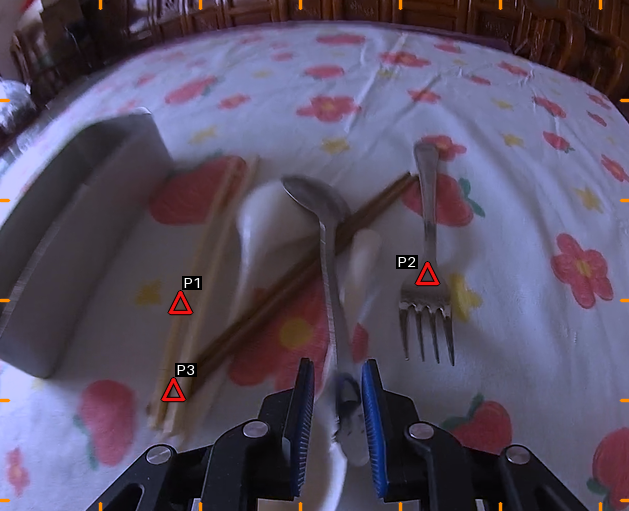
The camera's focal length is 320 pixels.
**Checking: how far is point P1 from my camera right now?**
6.4 inches.

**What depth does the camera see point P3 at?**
4.8 inches.

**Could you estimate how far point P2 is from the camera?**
6.2 inches.

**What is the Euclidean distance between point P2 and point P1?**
5.2 inches.

